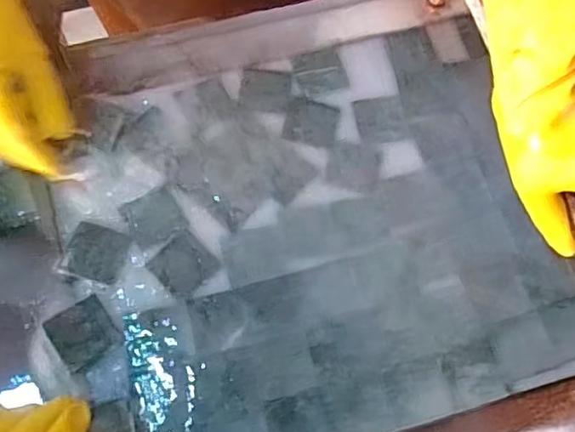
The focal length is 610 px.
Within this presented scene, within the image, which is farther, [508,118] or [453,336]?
[453,336]

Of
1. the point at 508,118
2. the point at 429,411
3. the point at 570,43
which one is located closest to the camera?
the point at 570,43

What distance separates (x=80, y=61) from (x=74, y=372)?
282mm

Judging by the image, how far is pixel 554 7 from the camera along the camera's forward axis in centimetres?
35.9

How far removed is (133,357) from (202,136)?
20.1 centimetres

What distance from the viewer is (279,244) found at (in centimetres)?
51.9

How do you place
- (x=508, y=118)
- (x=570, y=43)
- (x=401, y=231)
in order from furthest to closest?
(x=401, y=231) > (x=508, y=118) > (x=570, y=43)

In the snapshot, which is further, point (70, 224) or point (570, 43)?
point (70, 224)

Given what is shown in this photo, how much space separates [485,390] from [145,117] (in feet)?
1.22

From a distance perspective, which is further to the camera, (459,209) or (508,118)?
(459,209)

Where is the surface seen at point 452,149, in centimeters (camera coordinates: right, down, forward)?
(14.9, -6.0, 54.8)

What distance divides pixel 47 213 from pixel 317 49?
0.29 meters

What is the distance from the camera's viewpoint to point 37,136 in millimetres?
483

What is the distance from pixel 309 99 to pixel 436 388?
10.87 inches

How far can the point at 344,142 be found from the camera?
0.55 metres

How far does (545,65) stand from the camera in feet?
1.23

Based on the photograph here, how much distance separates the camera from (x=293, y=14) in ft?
1.95

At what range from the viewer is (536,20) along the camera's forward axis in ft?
1.21

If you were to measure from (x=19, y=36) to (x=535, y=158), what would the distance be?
1.279 ft

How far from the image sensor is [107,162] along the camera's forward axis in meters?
0.54

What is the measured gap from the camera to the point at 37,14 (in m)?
0.52

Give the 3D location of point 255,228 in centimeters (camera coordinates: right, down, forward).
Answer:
(-2.7, 1.1, 52.3)

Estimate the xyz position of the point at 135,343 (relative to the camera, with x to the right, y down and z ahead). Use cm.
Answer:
(-12.3, 10.3, 49.2)
